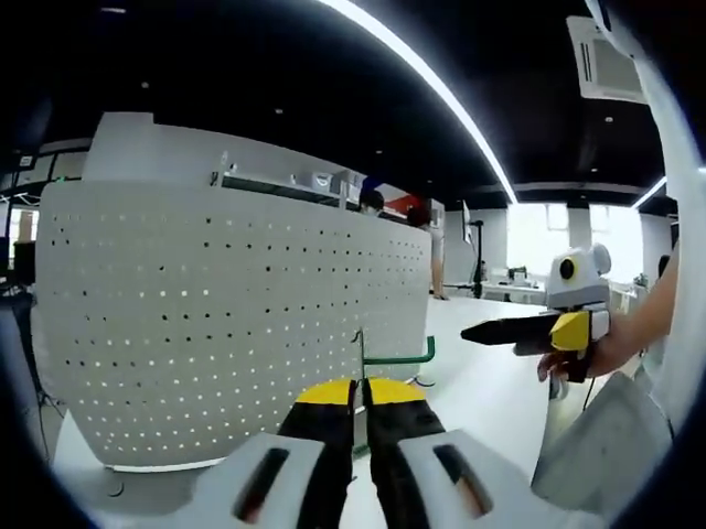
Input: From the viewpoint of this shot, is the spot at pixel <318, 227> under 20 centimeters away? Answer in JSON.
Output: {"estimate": false}
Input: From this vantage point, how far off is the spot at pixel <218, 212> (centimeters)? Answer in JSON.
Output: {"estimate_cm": 21.9}
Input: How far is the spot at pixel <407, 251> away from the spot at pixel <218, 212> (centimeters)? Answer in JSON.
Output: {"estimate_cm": 36.1}
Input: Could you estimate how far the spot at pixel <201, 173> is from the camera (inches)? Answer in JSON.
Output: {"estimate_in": 81.1}
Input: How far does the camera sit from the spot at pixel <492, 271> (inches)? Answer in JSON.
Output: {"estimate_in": 134.4}
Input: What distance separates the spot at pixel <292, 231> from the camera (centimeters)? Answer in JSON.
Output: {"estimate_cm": 28.8}
